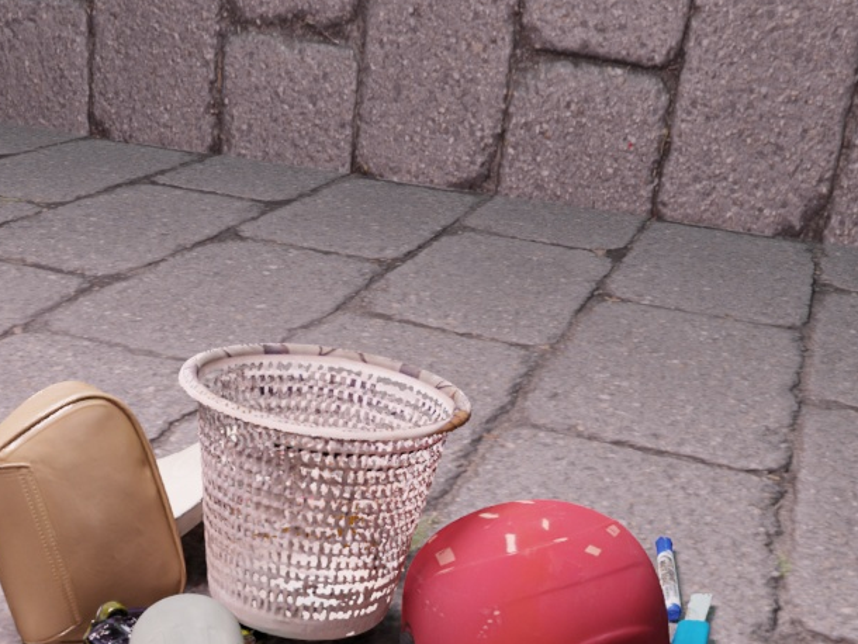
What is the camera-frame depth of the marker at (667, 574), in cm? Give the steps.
Edges: (662, 536), (674, 623)
True span across the view: about 8.1 cm
Span in the image = sqrt((674 - 662)^2 + (623 - 536)^2) = 88 px
Focal length: about 1290 px
Distance = focal length * true span / span in the image = 1290 * 8.1 / 88 = 118.7 cm
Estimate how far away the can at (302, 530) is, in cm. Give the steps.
Edges: (206, 540), (402, 536)
True span across the view: about 17.6 cm
Span in the image = sqrt((402 - 206)^2 + (540 - 536)^2) = 196 px
Distance = focal length * true span / span in the image = 1290 * 17.6 / 196 = 115.8 cm
